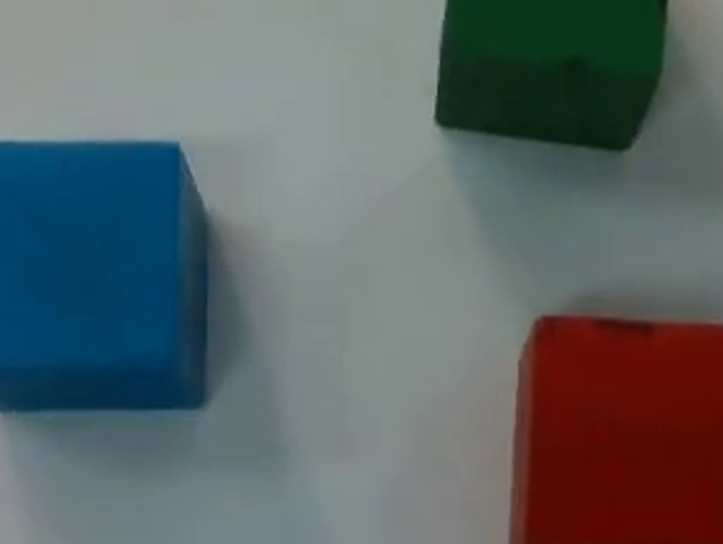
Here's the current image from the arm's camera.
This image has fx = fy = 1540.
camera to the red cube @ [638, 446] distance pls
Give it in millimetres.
307 mm
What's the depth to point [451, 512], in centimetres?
35 cm
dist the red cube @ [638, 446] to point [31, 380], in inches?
5 in
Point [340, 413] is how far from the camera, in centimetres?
36 cm
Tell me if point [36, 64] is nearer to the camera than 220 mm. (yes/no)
no
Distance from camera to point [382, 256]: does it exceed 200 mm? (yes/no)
yes
